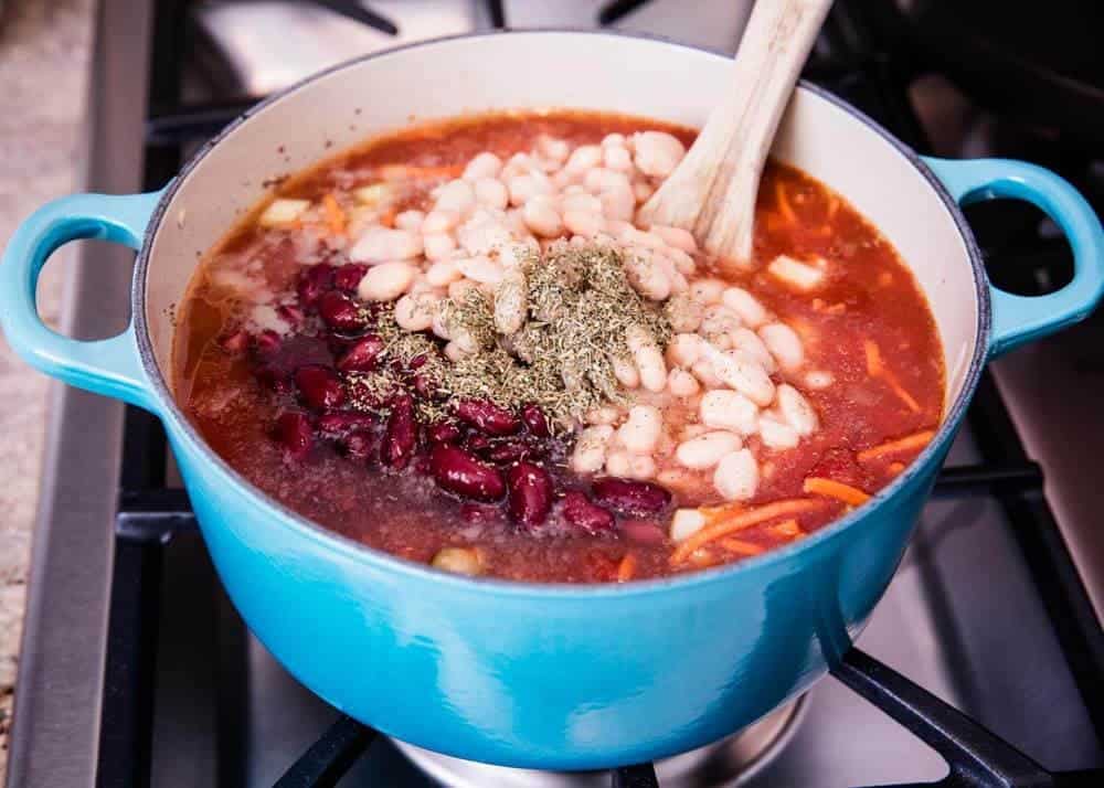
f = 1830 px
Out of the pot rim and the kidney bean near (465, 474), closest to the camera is the pot rim.
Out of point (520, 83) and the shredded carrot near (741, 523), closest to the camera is the shredded carrot near (741, 523).
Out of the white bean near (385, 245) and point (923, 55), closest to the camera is the white bean near (385, 245).
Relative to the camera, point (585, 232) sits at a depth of 58.7 cm.
